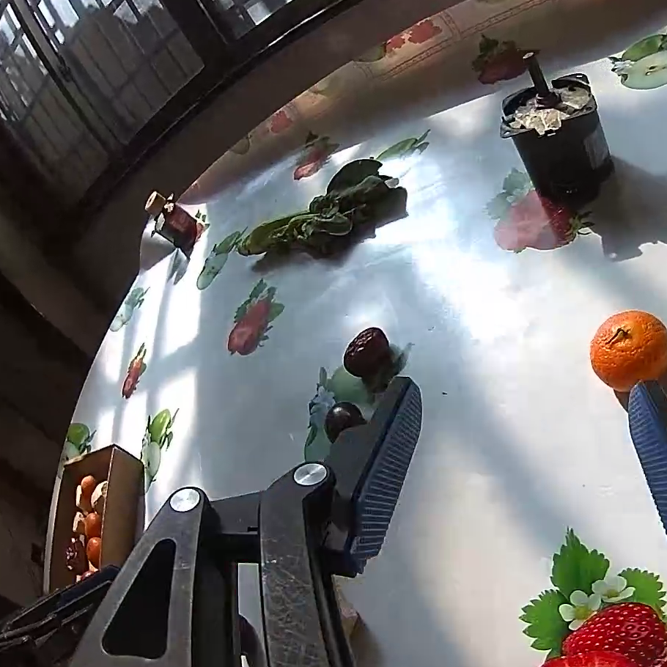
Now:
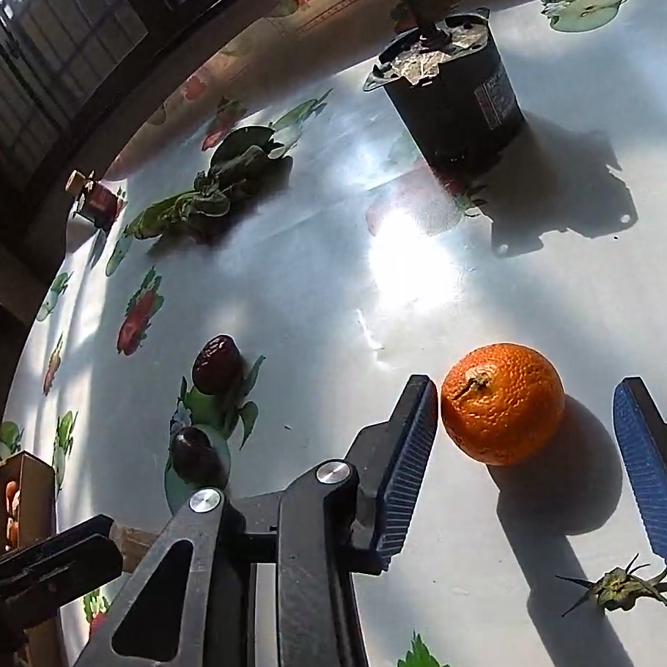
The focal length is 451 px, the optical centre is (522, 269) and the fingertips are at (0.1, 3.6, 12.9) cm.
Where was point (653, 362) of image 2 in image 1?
out of view
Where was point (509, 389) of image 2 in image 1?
[642, 334]
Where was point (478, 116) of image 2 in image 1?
[584, 159]
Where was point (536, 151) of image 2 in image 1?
[627, 186]
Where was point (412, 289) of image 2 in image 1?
[544, 288]
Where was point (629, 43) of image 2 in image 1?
out of view
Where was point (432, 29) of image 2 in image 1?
[546, 91]
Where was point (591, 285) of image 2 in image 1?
out of view
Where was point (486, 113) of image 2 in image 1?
[591, 157]
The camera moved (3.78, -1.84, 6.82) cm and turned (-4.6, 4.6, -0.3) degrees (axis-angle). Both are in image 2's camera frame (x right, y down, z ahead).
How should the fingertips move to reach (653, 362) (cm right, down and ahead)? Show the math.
Same point in image 1: out of view, so can't triangulate
Estimated depth ≈ 13.5 cm
Right of the camera ≈ 4.1 cm
Down from the camera ≈ 2.9 cm
Offset = (right, down, depth) - fingertips = (4.1, 2.9, 13.5) - (0.1, 3.6, 12.9) = (4.0, -0.7, 0.6) cm
Would closing now pinch that exact spot? maybe
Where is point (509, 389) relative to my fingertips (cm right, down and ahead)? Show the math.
Same point in image 1: (642, 334)
Lens distortion: small
With the camera's turn undone = (642, 334) rotated by (4.6, -4.6, 0.3) degrees = (603, 297)
Shift in x = 603 - 509 = 94 px
Pixels from centre = 603 - 522 = 81 px
Depth = (focal length × move right - pixels from centre × move ahead) / shift = (451 × 3.78 - 81 × 6.82) / 94 = (1704.78 - 552.42) / 94 = 1152.36 / 94 = 12.3 cm
Right of the camera = (x - centre x) × depth / focal length = (509 - 522) × 12.3 / 451 = -0.4 cm
Down from the camera = (y - centre y) × depth / focal length = (389 - 269) × 12.3 / 451 = 3.3 cm
Offset = (right, down, depth) - fingertips = (-0.4, 3.3, 12.3) - (0.1, 3.6, 12.9) = (-0.5, -0.3, -0.6) cm
Would closing now pinch that exact spot? yes
